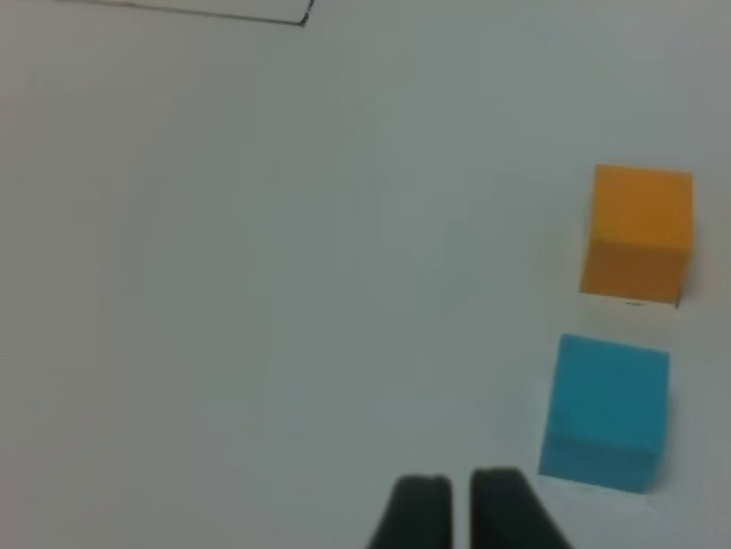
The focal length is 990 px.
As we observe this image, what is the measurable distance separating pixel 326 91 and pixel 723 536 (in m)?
0.28

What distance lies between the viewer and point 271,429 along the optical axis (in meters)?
0.39

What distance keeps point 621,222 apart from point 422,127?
12.5 cm

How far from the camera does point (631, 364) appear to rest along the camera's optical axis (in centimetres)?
35.8

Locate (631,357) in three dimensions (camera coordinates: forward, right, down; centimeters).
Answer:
(36.0, 9.8, 3.0)

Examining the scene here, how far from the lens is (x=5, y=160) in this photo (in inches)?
18.78

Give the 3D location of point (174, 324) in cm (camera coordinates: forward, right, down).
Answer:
(41.9, -7.9, 2.1)

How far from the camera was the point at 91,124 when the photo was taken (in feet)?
1.60

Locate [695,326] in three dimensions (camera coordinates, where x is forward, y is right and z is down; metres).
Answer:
(0.408, 0.138, 0.022)

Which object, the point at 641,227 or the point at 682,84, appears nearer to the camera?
the point at 641,227

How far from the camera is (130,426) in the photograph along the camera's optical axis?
39.2 cm

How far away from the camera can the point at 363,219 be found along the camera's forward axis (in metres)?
0.45

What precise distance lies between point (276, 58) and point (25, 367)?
0.659ft

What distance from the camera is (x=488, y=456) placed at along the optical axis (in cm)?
37.8

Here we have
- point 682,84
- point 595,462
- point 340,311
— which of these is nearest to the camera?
point 595,462

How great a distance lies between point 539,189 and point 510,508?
36.1cm

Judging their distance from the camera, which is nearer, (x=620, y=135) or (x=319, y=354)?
(x=319, y=354)

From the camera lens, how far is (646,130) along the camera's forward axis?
18.59 inches

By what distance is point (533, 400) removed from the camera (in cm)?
39.1

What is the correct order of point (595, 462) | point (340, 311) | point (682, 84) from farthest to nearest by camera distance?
point (682, 84), point (340, 311), point (595, 462)

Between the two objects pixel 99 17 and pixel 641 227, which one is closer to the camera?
pixel 641 227

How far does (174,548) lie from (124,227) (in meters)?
0.15

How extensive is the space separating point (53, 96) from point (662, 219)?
0.30 meters
